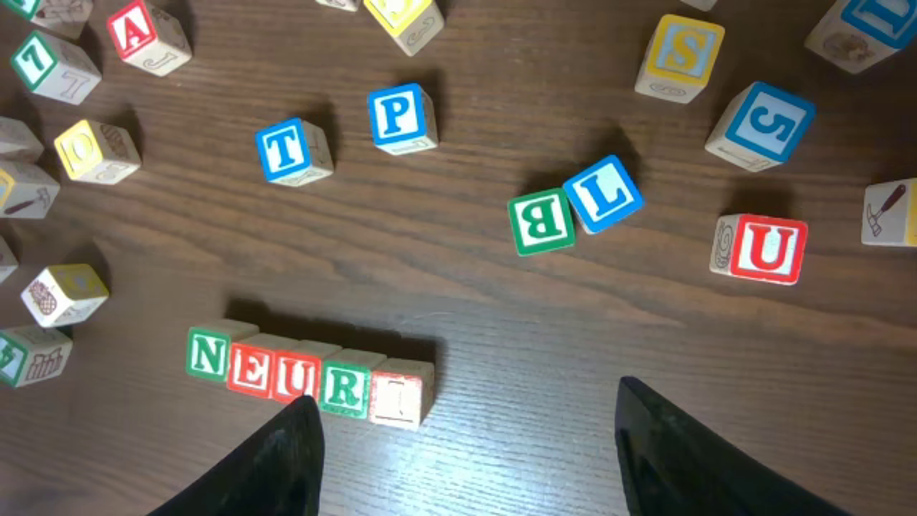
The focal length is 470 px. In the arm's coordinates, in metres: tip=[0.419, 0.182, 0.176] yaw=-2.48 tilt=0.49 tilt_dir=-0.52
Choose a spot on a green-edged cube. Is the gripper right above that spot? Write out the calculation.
Green-edged cube: pixel (539, 209)
Where the gripper would land: (517, 321)
Offset right in the picture ≈ 0.014 m
Offset up in the picture ≈ 0.062 m
Picture right, in the arm's axes = (cos(yaw), sin(yaw)) = (cos(-2.48), sin(-2.48)) = (-0.789, -0.614)
Picture up, in the arm's axes = (-sin(yaw), cos(yaw)) = (0.614, -0.789)
Move = offset right · picture right + offset up · picture up = 0.014 · (-0.789, -0.614) + 0.062 · (0.614, -0.789) = (0.027, -0.058) m
Target = tip + move = (0.419, 0.182) + (0.027, -0.058) = (0.446, 0.124) m
Distance to move = √(0.027² + (-0.058)²) = 0.064 m
Lined up (within 0.02 m)? 0.064 ≥ 0.02, so no
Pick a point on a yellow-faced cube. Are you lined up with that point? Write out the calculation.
Yellow-faced cube: pixel (96, 151)
Where the gripper would land: (517, 321)
Offset right in the picture ≈ -0.264 m
Offset up in the picture ≈ 0.104 m
Picture right, in the arm's axes = (cos(yaw), sin(yaw)) = (cos(-2.48), sin(-2.48)) = (-0.789, -0.614)
Picture up, in the arm's axes = (-sin(yaw), cos(yaw)) = (0.614, -0.789)
Move = offset right · picture right + offset up · picture up = -0.264 · (-0.789, -0.614) + 0.104 · (0.614, -0.789) = (0.272, 0.080) m
Target = tip + move = (0.419, 0.182) + (0.272, 0.080) = (0.691, 0.262) m
Distance to move = √(0.272² + 0.080²) = 0.284 m
Lined up (within 0.02 m)? 0.284 ≥ 0.02, so no
